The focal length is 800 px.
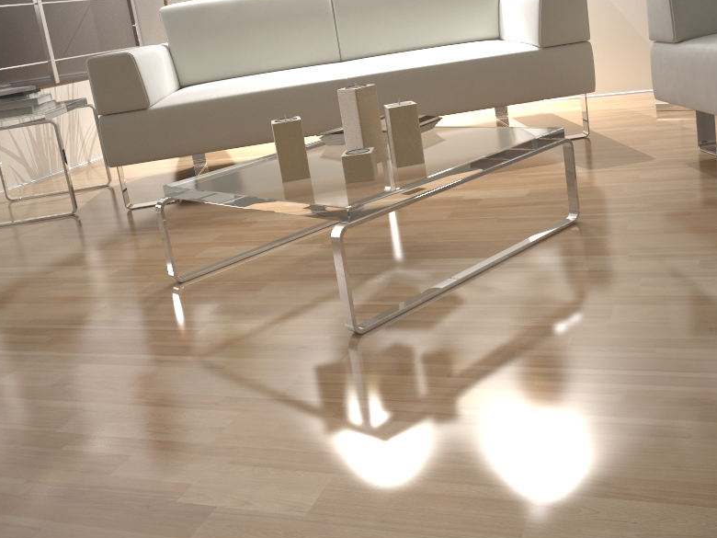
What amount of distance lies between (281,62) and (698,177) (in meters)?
1.78

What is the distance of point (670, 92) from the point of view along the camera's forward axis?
2.35 m

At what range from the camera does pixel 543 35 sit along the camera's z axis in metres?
2.76

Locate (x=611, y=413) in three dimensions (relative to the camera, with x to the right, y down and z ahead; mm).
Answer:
(361, 204, 1171)

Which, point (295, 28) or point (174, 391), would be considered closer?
point (174, 391)

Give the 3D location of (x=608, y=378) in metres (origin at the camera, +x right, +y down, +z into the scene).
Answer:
(0.39, 0.17, 1.27)

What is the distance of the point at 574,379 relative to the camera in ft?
4.20

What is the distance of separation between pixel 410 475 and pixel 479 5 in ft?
8.66

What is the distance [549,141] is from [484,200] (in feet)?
1.59

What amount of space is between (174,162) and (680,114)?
2.35m

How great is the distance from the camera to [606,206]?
213 cm

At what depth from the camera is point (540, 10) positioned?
2736 mm

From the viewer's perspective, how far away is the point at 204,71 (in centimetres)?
333

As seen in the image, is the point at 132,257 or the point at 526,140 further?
the point at 132,257

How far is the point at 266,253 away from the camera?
86.8 inches

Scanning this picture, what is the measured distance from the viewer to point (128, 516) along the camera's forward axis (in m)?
1.13

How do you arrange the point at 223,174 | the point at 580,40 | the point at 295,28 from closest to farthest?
the point at 223,174 → the point at 580,40 → the point at 295,28

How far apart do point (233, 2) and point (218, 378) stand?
7.44 feet

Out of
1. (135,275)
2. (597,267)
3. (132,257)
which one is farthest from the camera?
(132,257)

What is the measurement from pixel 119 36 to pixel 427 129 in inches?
131

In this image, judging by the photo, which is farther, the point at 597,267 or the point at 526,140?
the point at 526,140

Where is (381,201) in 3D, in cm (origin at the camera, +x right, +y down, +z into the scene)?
(4, -13, 156)

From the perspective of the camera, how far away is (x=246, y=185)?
1858 mm
